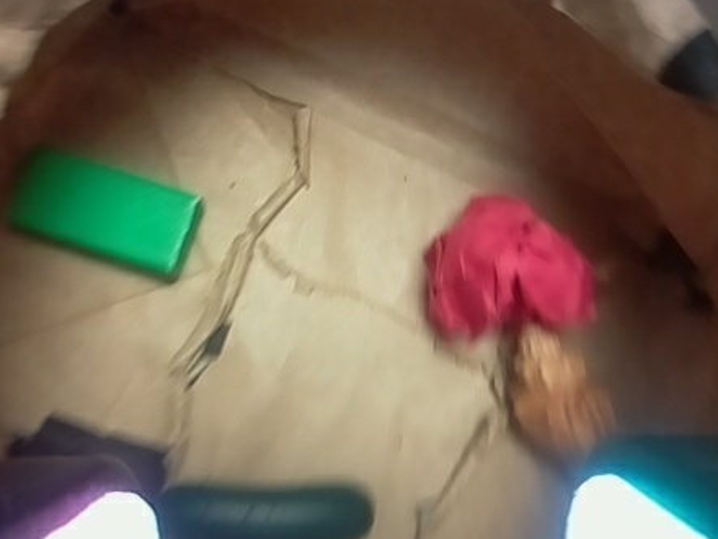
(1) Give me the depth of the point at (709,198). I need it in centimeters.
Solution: 16.2 cm
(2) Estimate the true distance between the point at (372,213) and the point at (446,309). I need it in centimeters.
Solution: 5.2 cm
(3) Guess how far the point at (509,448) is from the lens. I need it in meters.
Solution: 0.207 m
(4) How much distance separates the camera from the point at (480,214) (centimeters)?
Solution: 19.0 cm
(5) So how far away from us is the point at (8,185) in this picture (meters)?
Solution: 0.186 m
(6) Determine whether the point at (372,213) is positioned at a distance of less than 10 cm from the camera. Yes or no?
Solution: no
